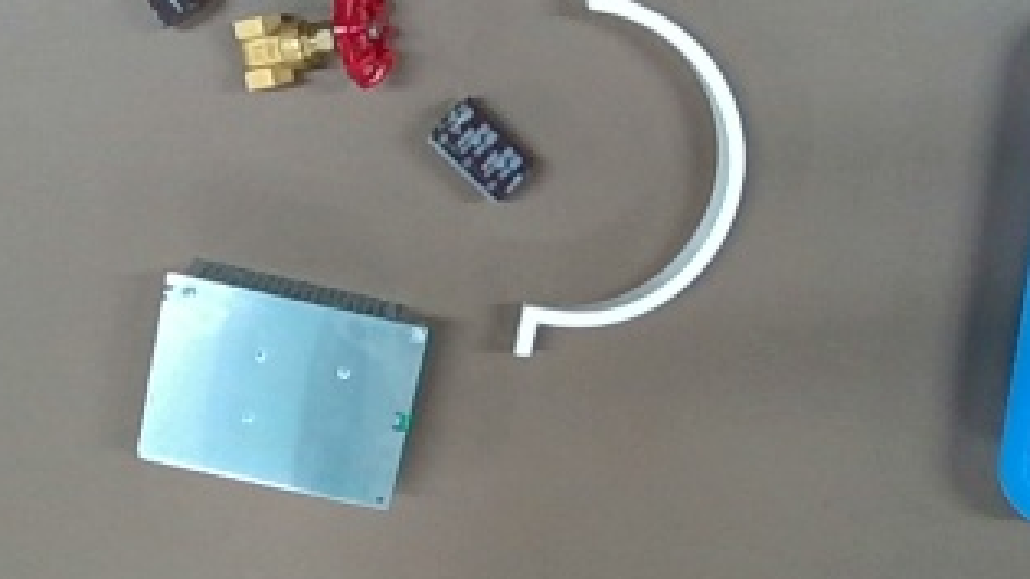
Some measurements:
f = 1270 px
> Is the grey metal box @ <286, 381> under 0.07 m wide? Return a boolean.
False
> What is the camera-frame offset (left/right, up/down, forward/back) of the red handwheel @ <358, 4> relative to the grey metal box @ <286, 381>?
0.036 m to the right / 0.177 m up / 0.040 m back.
